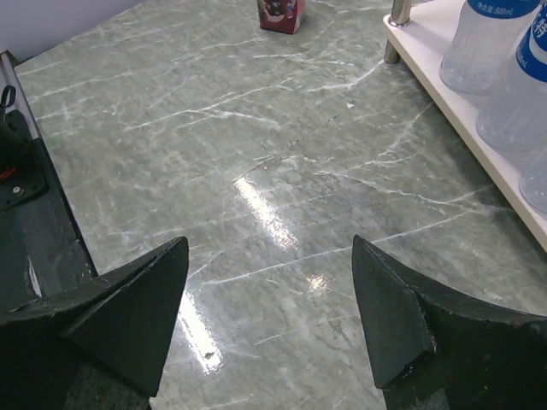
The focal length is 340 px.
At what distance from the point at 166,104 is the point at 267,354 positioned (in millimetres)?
410

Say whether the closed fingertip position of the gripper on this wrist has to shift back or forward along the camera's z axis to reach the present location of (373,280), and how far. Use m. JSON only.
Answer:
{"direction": "back", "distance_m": 0.038}

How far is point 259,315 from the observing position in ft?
1.22

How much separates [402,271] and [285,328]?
0.29 metres

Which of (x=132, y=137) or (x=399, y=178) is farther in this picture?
(x=132, y=137)

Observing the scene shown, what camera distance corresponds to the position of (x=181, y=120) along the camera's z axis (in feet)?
1.72

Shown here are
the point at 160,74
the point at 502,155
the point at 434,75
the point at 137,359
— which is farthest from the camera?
the point at 160,74

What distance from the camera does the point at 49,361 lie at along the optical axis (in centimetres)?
6.2

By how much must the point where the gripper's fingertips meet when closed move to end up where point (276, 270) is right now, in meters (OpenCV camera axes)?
(0.001, 0.060, 0.245)

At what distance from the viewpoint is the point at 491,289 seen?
0.35 meters

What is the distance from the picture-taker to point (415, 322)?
0.248ft

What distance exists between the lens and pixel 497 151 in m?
0.36

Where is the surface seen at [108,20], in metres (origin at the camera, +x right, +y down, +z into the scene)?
(-0.351, -0.374, 0.682)

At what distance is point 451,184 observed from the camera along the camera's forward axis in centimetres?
41.7

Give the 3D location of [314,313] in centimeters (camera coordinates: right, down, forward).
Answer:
(3.7, 12.0, 36.7)

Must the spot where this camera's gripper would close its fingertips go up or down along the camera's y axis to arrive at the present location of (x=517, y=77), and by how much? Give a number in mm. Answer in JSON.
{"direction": "up", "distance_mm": 131}

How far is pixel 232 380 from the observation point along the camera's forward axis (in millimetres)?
346

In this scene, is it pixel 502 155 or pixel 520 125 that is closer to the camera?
pixel 520 125

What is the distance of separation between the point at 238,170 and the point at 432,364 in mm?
414

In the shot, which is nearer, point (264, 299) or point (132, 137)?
point (264, 299)

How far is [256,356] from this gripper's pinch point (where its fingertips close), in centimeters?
25.1

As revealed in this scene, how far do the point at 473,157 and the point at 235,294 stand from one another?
34.6 cm

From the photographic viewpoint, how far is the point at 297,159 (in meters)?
0.46

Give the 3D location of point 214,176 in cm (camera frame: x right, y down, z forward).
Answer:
(-9.0, -3.7, 46.7)

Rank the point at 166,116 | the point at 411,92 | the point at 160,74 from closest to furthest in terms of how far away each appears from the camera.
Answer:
the point at 411,92 → the point at 166,116 → the point at 160,74

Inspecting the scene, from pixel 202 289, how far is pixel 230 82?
0.34 metres

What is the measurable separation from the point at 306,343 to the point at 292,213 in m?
0.15
